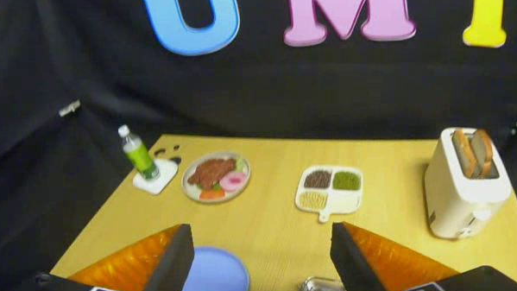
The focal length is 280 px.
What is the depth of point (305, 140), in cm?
95.6
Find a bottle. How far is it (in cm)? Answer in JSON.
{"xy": [135, 150], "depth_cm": 76.5}
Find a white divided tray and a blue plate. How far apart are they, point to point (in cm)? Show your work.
White divided tray: at (319, 199), depth ≈ 64.1 cm
Blue plate: at (216, 288), depth ≈ 46.9 cm
Gap in the image plane ≈ 28.5 cm
Depth gap = 64.1 - 46.9 = 17.2 cm
Total distance = √(gap in the image plane² + depth gap²) = √(28.5² + 17.2²) = 33.3 cm
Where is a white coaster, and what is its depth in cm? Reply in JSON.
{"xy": [150, 185], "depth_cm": 81.3}
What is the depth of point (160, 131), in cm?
112.2
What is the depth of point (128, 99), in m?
1.071
